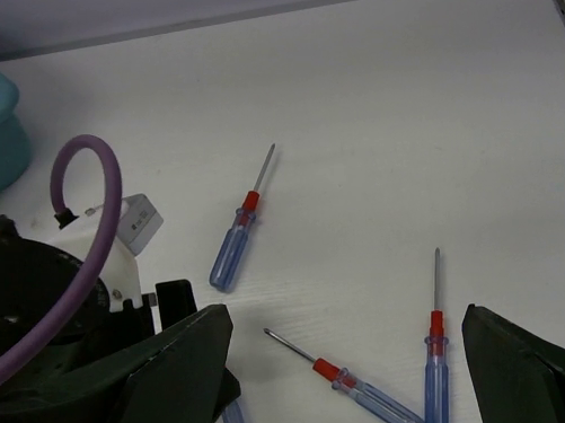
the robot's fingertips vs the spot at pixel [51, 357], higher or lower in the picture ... higher
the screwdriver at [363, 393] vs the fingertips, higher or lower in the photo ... lower
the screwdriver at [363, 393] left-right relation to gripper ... right
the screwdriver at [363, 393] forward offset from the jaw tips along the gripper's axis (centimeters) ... 6.8
